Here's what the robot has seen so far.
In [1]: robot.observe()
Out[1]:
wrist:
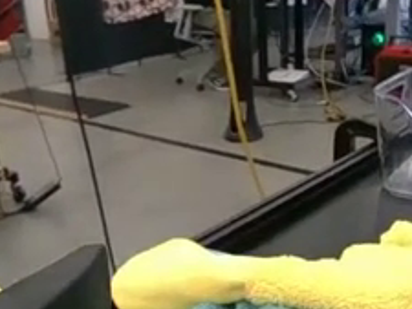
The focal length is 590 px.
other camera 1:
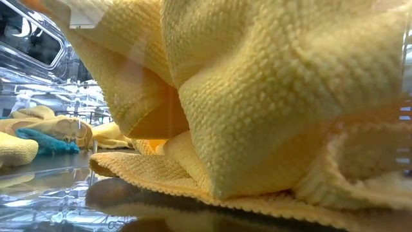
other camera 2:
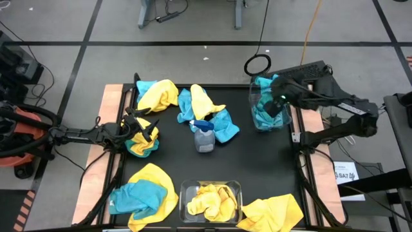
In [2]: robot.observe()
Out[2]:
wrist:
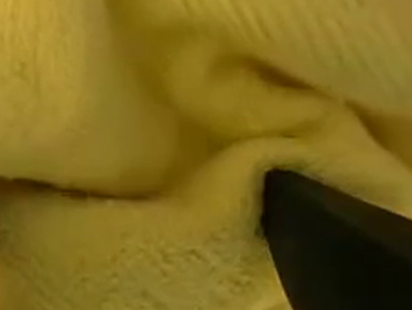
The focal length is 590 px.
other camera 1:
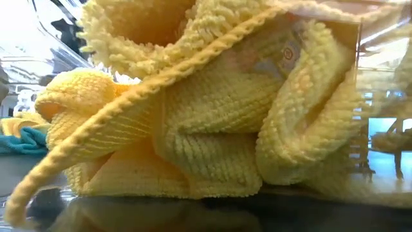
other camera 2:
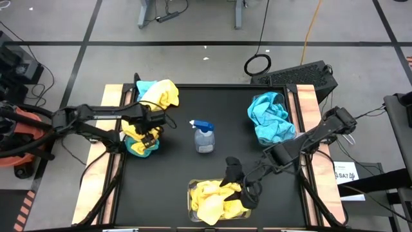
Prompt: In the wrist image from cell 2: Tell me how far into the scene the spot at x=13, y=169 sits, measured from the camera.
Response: 0.3 feet

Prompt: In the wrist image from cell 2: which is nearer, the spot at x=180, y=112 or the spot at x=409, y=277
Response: the spot at x=409, y=277

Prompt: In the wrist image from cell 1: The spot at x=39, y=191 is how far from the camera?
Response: 9.9 feet

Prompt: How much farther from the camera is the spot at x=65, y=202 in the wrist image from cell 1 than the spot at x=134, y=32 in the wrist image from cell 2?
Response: 9.1 feet

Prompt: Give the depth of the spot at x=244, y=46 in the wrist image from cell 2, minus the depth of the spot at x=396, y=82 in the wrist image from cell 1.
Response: -1.9 feet

